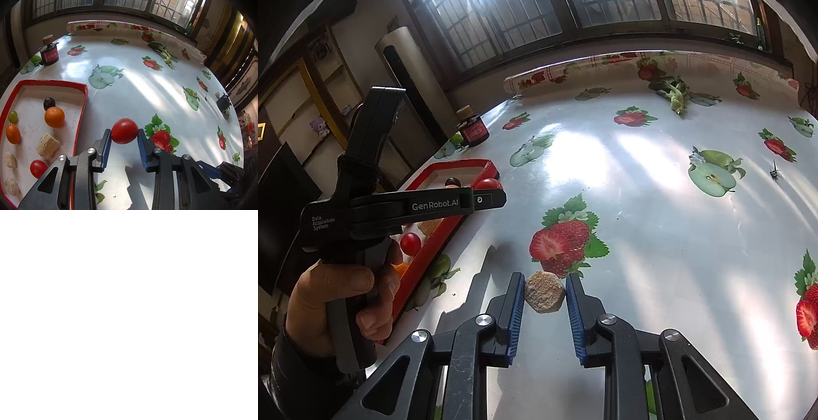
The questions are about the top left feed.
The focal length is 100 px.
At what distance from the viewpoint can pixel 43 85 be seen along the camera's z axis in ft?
0.528

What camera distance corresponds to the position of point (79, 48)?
0.297m

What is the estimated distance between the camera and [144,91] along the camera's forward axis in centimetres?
22.7

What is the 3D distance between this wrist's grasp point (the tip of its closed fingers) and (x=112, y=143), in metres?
0.037

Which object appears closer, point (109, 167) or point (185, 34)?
point (109, 167)

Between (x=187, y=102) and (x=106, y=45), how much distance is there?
0.353 metres

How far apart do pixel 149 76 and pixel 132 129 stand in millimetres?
197

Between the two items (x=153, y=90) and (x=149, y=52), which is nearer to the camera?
(x=153, y=90)

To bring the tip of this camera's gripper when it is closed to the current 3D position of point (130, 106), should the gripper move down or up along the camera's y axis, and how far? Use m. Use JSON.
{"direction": "up", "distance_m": 0.034}

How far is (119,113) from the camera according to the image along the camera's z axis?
0.183 meters

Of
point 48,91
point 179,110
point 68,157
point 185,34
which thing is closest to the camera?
point 68,157

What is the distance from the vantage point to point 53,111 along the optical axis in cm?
12.5

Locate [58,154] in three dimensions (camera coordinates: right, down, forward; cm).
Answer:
(-10.3, 7.7, 11.7)

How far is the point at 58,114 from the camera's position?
0.420 feet

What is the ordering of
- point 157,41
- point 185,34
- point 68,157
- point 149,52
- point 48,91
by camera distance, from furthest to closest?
point 185,34 → point 157,41 → point 149,52 → point 48,91 → point 68,157

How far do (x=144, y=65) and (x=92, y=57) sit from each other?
0.168 metres

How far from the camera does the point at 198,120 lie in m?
0.217

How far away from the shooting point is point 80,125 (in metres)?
0.157

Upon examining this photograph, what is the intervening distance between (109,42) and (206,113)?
461 mm

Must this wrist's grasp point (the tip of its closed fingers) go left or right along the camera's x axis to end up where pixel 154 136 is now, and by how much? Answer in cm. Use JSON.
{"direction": "right", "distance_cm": 5.7}

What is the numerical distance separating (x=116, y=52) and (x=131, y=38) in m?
0.195

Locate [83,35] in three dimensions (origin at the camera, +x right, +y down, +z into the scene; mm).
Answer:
(-201, -346, 368)

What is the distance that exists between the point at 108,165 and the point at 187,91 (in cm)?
30.6

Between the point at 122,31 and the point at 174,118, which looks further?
the point at 122,31

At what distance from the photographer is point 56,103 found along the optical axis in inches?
6.44

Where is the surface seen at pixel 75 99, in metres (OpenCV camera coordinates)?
(-0.094, -0.014, 0.179)

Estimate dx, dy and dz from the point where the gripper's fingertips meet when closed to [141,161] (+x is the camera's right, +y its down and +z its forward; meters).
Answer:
(0.028, 0.056, 0.011)
